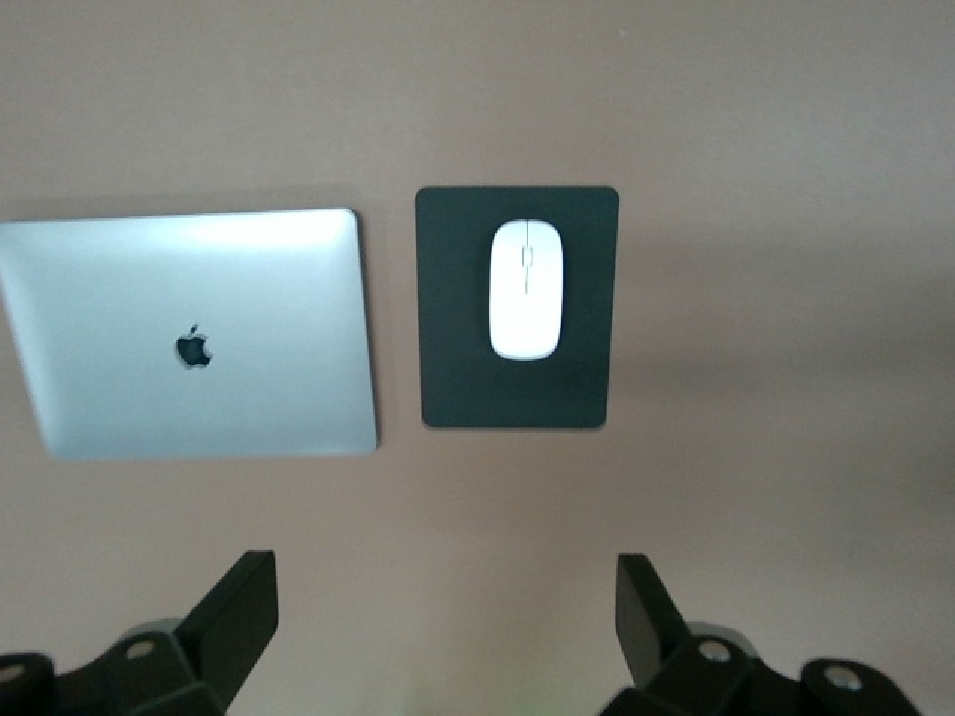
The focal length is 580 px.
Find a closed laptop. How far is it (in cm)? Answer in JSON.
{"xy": [194, 336], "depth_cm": 49.1}
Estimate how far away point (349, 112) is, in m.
0.447
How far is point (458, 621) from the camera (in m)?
0.578
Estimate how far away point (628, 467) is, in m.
0.529
